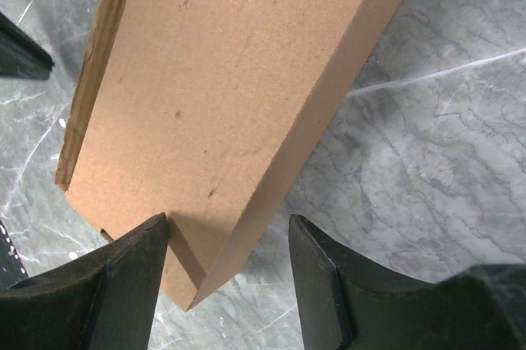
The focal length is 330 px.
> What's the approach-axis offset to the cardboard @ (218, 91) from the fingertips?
2.6 centimeters
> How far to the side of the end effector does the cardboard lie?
0.3 centimeters to the left
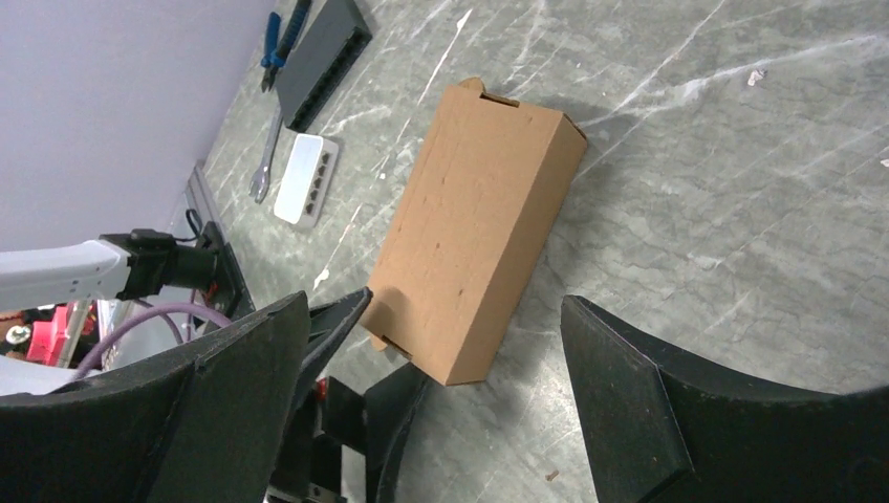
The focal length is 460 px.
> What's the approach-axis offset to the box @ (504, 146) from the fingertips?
15.1 centimeters
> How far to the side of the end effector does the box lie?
3.8 centimeters to the right
